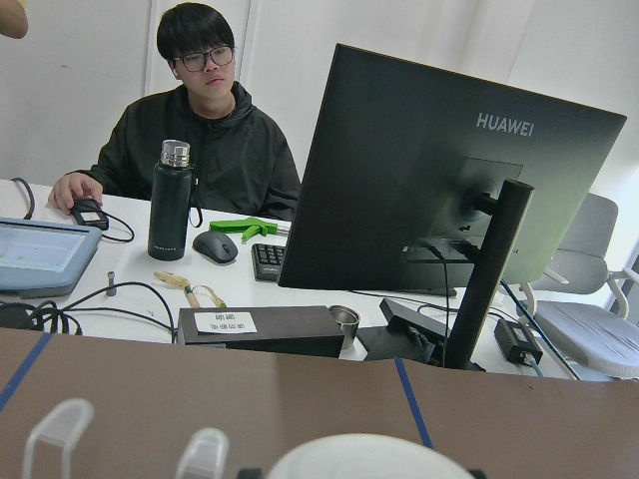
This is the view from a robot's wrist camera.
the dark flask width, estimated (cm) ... 6.6
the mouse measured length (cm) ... 8.9
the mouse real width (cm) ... 6.3
